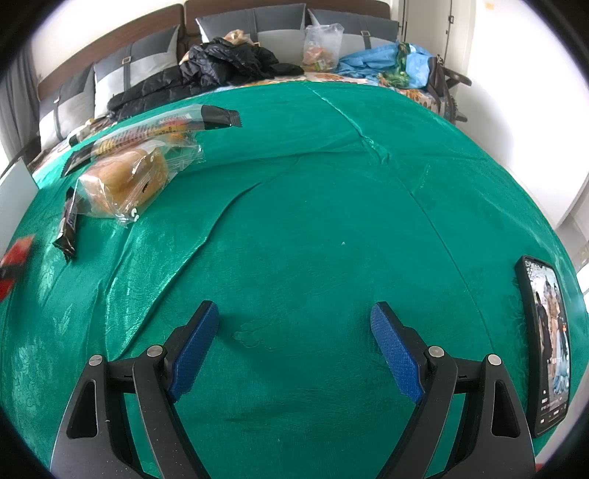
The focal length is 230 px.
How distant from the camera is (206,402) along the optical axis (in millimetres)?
87

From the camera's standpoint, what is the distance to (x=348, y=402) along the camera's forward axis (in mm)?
88

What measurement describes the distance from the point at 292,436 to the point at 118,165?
0.677ft

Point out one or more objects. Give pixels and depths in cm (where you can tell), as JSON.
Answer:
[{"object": "phone", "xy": [548, 342]}, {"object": "dark bar", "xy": [70, 221]}, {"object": "long wrapper", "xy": [154, 129], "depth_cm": 15.7}, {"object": "bun", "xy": [125, 180], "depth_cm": 13.3}, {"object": "sofa", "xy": [257, 22]}, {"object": "clear bag", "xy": [324, 46]}]

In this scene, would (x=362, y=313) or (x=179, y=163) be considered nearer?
(x=362, y=313)

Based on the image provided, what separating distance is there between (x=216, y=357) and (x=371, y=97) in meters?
0.485

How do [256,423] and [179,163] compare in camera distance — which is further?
[179,163]

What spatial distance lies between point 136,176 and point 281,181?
12.1 centimetres

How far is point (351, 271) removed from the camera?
133 millimetres

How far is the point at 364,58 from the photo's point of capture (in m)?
0.864

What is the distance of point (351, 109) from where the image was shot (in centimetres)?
30.7

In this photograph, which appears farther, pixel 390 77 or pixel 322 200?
pixel 390 77

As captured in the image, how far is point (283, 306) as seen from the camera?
12.0 cm

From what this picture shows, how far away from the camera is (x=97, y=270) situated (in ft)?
0.437

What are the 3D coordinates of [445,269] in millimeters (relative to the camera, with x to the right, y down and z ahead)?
(105, 17, 130)

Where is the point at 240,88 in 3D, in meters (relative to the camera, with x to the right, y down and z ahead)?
(-0.117, -0.355, 0.418)

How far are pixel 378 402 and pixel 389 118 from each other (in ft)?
1.177

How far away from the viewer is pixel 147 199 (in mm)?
160
